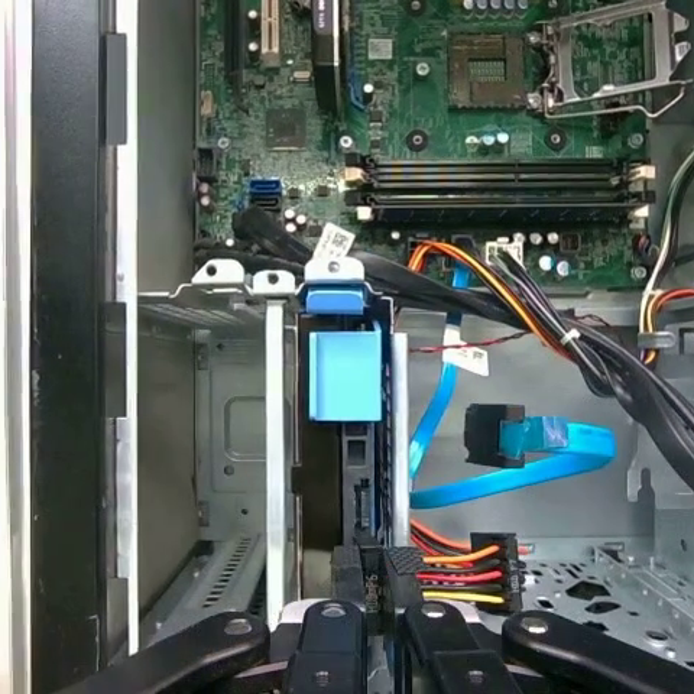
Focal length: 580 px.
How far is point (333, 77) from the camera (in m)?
0.257
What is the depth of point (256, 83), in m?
0.311
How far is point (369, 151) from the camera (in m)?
0.314
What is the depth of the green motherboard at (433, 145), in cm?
31.8
